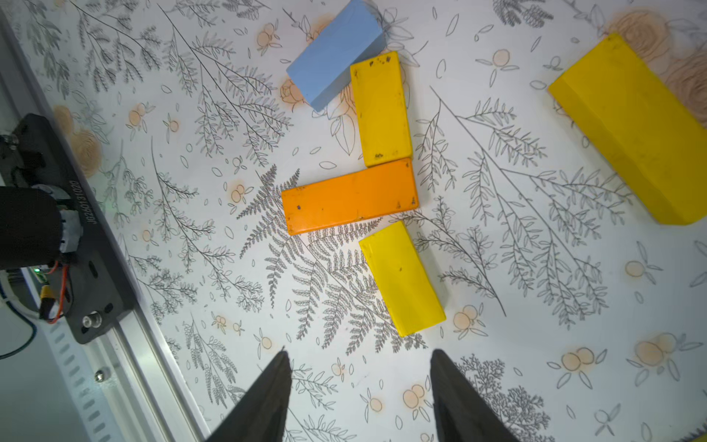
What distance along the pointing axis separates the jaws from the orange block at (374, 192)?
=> Along where the gripper points, the separation between its tips and the orange block at (374, 192) is 8 centimetres.
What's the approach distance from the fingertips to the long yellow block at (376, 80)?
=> Projected onto the approach axis, the distance from the fingertips to the long yellow block at (376, 80) comes to 11 centimetres.
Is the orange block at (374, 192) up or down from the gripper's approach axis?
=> In the gripper frame, pointing straight at the orange block at (374, 192) requires the gripper to move up.
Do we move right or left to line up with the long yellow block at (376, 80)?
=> To bring the tool in line with the long yellow block at (376, 80), nudge it right.
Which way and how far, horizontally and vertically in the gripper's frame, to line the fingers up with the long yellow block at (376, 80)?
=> To line the gripper up with the long yellow block at (376, 80) in its own frame, it should move 1 centimetre to the right and 9 centimetres up.
